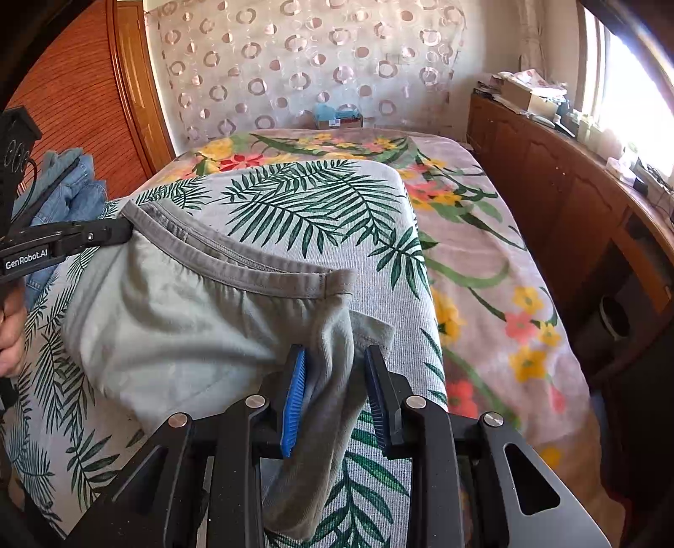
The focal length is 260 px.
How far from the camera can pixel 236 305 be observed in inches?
5.48

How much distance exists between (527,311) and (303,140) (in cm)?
113.1

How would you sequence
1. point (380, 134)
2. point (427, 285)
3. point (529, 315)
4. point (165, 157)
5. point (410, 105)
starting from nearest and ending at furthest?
point (427, 285), point (529, 315), point (380, 134), point (410, 105), point (165, 157)

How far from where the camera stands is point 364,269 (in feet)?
0.583

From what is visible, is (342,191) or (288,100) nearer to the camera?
(342,191)

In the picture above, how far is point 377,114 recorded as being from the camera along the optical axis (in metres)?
1.570

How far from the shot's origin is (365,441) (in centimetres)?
10.6

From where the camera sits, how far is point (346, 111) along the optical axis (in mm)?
1556

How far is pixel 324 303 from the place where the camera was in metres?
0.132

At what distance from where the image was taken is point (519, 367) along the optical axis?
14.40 inches

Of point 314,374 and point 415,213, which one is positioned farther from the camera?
point 415,213

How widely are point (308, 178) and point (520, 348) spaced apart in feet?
1.503

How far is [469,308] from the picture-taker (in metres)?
0.461

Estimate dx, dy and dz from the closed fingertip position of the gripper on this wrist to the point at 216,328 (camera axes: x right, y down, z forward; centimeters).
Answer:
(-6.6, -1.5, 0.3)

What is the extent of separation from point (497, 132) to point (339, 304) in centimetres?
175.6

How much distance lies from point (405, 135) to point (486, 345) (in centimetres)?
109.2

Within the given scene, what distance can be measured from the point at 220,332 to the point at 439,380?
11.9 cm

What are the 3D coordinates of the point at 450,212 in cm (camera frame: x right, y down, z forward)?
(32.4, -21.3, 65.7)

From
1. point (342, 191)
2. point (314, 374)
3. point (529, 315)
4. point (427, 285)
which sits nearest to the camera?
point (314, 374)

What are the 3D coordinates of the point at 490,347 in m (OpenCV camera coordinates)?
(0.280, 0.105, 0.403)

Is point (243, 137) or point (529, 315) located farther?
point (243, 137)

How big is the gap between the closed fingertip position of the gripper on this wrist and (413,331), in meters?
0.046

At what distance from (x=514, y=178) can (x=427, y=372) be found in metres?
1.523

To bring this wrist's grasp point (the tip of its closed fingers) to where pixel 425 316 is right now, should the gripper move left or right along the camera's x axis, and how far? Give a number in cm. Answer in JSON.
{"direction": "right", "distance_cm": 5.2}

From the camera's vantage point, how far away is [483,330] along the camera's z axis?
426 mm

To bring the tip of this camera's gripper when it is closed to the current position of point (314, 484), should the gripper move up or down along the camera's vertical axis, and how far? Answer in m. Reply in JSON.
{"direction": "down", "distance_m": 0.045}

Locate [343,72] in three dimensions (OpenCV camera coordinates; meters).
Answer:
(0.061, -1.512, 1.370)
